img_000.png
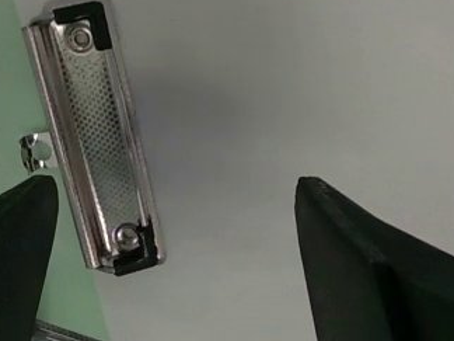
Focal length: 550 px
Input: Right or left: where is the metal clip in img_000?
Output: left
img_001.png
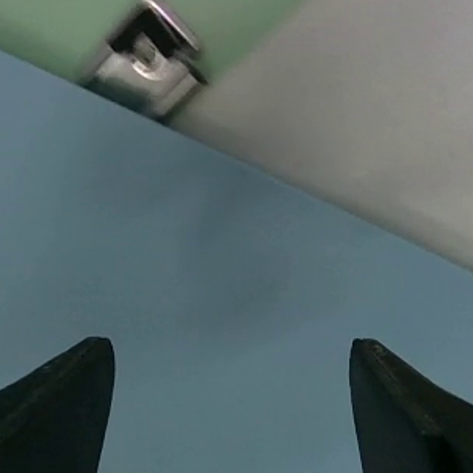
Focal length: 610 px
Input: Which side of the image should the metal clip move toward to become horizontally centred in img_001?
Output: right
